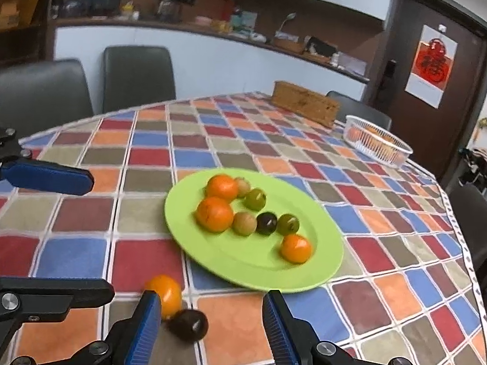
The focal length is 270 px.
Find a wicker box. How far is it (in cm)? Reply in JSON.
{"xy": [304, 101], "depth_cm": 87.2}
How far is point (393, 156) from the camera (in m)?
0.687
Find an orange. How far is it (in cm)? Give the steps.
Location: (166, 292)
Endpoints: (155, 276), (177, 312)
Size in the image = sqrt((177 - 155)**2 + (312 - 276)**2) = 42 px
Actual size ~ 3.3 cm
Distance from the camera = focal length * actual size / size in the image = 270 * 3.3 / 42 = 21.2 cm
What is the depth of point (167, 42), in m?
1.123
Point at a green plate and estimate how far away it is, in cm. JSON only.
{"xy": [252, 268], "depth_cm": 25.9}
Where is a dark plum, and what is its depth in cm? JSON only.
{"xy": [189, 324], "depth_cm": 19.0}
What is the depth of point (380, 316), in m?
0.249
